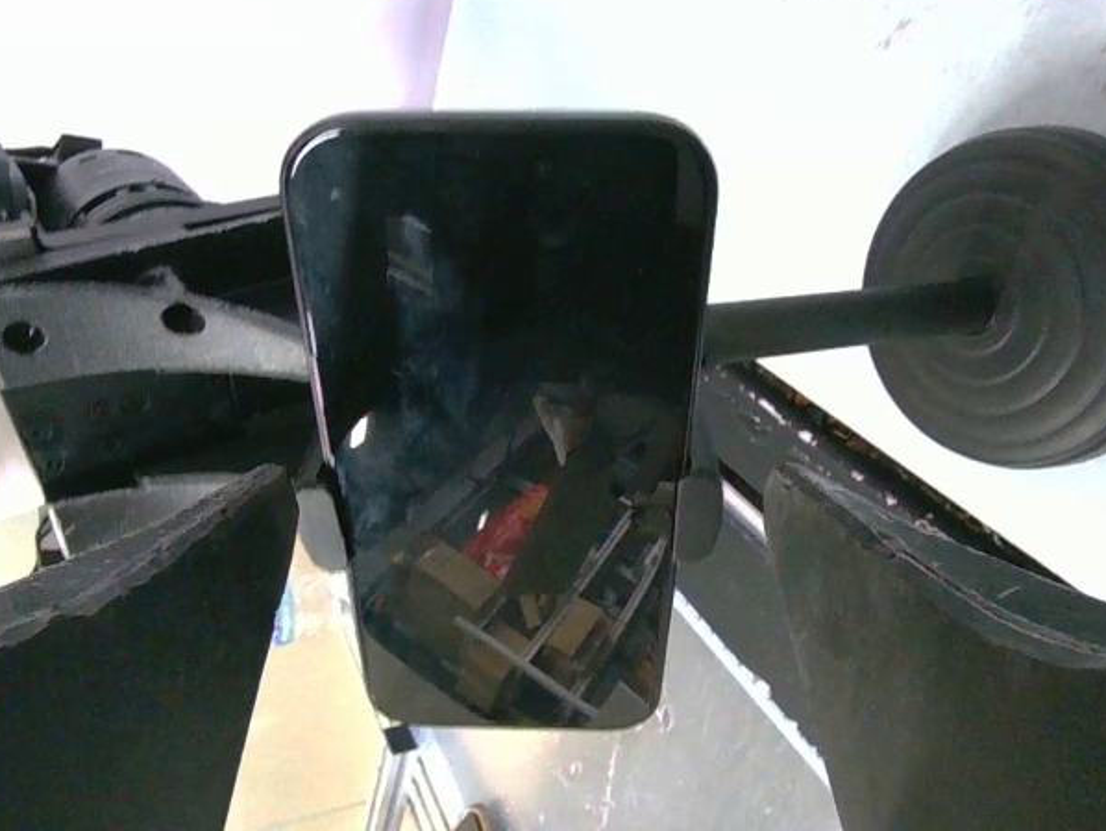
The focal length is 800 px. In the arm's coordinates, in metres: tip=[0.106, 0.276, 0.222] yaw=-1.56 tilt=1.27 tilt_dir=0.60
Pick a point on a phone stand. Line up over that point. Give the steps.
Phone stand: pixel (1027, 311)
Spot straight below the gripper: (534, 483)
Gap right in the picture ~ -0.013 m (measured parallel to the ground, though from here the point appears right of the landing spot)
Gap up in the picture ~ 0.044 m
Picture right, in the arm's axes = (cos(yaw), sin(yaw)) = (cos(-1.56), sin(-1.56)) = (0.011, -1.000)
Picture up, in the arm's axes = (-sin(yaw), cos(yaw)) = (1.000, 0.011)
Move = gap right * picture right + gap up * picture up = -0.013 * (0.011, -1.000) + 0.044 * (1.000, 0.011) = (0.044, 0.013) m
New position = tip + move = (0.106, 0.276) + (0.044, 0.013) = (0.150, 0.289) m
Distance to move = sqrt(0.044**2 + 0.013**2) = 0.046 m
Lined up before the move (within 0.02 m)? 0.046 >= 0.02, so no
